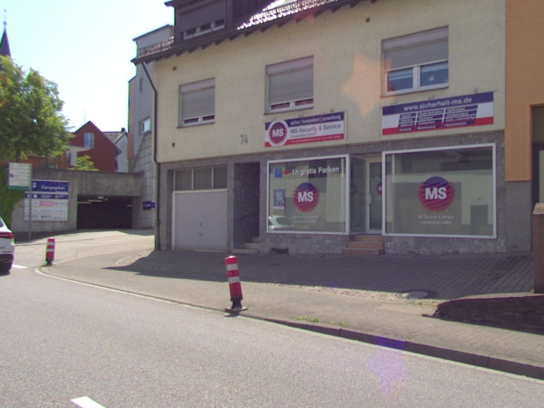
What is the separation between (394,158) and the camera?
1320cm

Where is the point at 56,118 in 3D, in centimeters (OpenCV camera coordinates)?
(-1394, -540, 3443)

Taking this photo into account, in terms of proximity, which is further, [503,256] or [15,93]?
[15,93]

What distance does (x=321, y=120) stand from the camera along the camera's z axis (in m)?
14.4

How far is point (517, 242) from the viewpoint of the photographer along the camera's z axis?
1088cm

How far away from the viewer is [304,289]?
10.4 meters

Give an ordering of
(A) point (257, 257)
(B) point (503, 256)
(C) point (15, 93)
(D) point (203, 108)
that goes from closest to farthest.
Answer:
1. (B) point (503, 256)
2. (A) point (257, 257)
3. (D) point (203, 108)
4. (C) point (15, 93)

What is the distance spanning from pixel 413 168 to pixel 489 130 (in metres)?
5.99

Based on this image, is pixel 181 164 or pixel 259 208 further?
pixel 181 164

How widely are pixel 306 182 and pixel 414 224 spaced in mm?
5151

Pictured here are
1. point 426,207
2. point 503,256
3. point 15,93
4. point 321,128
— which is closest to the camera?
point 503,256

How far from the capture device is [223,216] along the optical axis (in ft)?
56.8

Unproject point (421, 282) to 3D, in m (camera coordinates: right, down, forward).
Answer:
(3.01, 1.54, 9.93)

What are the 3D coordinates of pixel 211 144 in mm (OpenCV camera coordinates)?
(-1990, -1941, 17299)

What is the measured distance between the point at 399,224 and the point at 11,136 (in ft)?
82.8

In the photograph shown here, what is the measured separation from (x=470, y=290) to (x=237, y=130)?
9841mm

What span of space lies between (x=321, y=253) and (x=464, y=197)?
4.38m

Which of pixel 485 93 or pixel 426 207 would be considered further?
pixel 426 207

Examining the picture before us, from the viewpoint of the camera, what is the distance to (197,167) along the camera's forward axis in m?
17.9

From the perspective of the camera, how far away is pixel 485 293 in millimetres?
8503

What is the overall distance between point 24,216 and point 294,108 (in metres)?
21.7

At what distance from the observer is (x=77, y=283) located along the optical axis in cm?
1353

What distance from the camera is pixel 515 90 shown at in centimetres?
1095
